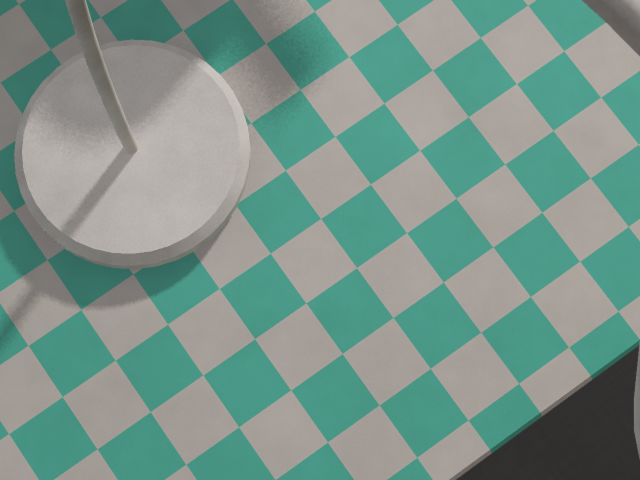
Input: Estimate depth: the point at [1, 71]. Report lengths in cm. Return JSON.
Output: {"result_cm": 69.3}
Input: What's the distance between the point at [1, 71] and the point at [151, 68] in cm? Return JSON.
Output: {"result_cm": 8.3}
Input: Give me the range from the camera to the point at [52, 193]. Report lengths in cm. Return JSON.
Output: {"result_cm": 65.9}
Input: Give me the direct distance from the point at [206, 132] to the point at [38, 160]. Report lengths in cm. Return JSON.
Output: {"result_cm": 8.5}
Input: From the camera, how far is the point at [36, 221] in cm? Return JSON.
Output: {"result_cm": 67.5}
Input: What is the true 3D distance from the point at [43, 94] to the point at [52, 193] in cm? Return JSON.
Output: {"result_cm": 5.2}
Input: Checking: how far is the point at [206, 132] from my camera right now in cm? Return JSON.
Output: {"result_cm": 66.7}
Input: camera to the point at [38, 160] distance pls
Report lengths in cm. Return JSON.
Output: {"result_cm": 66.3}
